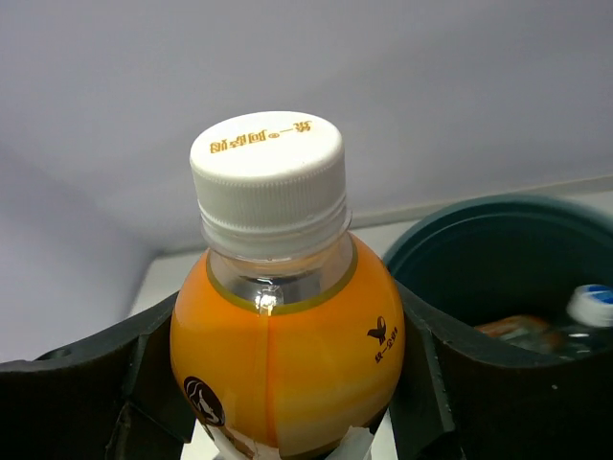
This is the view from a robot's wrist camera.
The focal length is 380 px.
Does the gap between the lens and the white-and-blue cap @ (589, 305) exceed 5 inches? True or false?
=> True
Which would the camera see as farther away: the bottle @ (288, 346) or the spot at pixel (100, 245)? Answer in a sentence.
=> Between the bottle @ (288, 346) and the spot at pixel (100, 245), the greater distance from the camera belongs to the spot at pixel (100, 245).
From the camera, how far is the spot at pixel (371, 175)? Answer in a sentence.
=> The camera sees the spot at pixel (371, 175) at a depth of 24.4 inches.
The spot at pixel (295, 324) — depth? Answer in a sentence.
=> The estimated depth of the spot at pixel (295, 324) from the camera is 3.2 inches.
If I'm looking through this camera, how far away is the spot at pixel (60, 171)? Answer in a sentence.
=> From the lens, the spot at pixel (60, 171) is about 28.9 inches away.
How far back from the lens is the spot at pixel (31, 343)? Answer in a sentence.
=> From the viewpoint of this photo, the spot at pixel (31, 343) is 30.0 inches away.
Please tell me the depth of the spot at pixel (259, 141) as seen from the camera. Answer in a sentence.
=> The estimated depth of the spot at pixel (259, 141) from the camera is 3.1 inches.
How long would a straight line from the spot at pixel (100, 245) to the bottle @ (288, 346) be? Answer in a sentence.
=> distance from the spot at pixel (100, 245) to the bottle @ (288, 346) is roughly 38.9 inches
